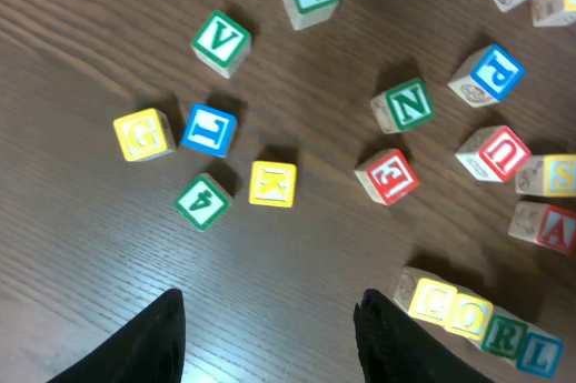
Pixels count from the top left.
I need the width of the yellow block @ 271,192. Tell me briefly.
Just about 3.1 centimetres.
For my lab report, what is the width of the green-lettered block @ 202,203? Tell me briefly.
Roughly 3.2 centimetres.
how far away is the yellow block @ 271,192 from the camera in this shot
Answer in a sentence.
That's 25.2 centimetres.
